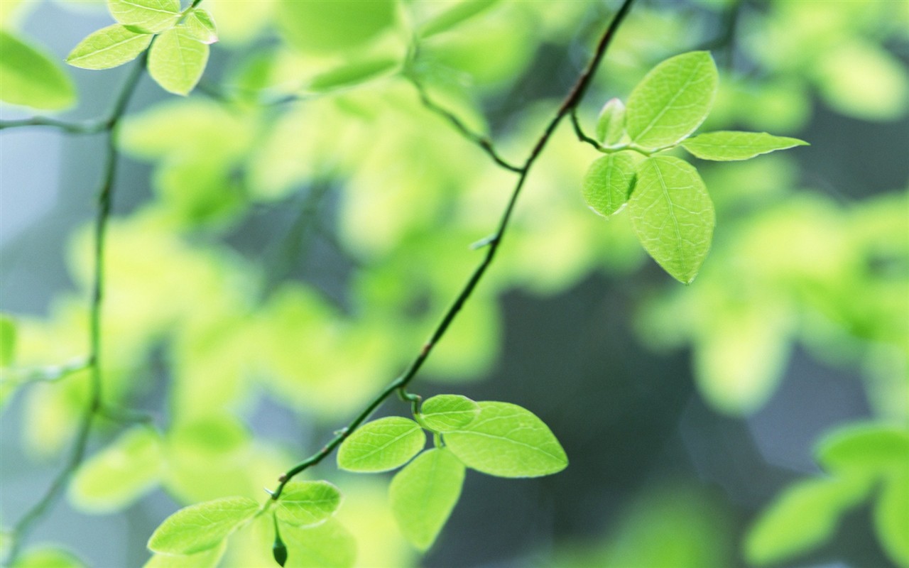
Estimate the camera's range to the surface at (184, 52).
7.5 inches
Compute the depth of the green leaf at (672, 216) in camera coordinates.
7.4 inches
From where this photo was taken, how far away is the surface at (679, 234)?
7.3 inches
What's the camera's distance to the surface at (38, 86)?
9.4 inches
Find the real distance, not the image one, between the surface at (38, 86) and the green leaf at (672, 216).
6.2 inches
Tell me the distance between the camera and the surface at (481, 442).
7.9 inches
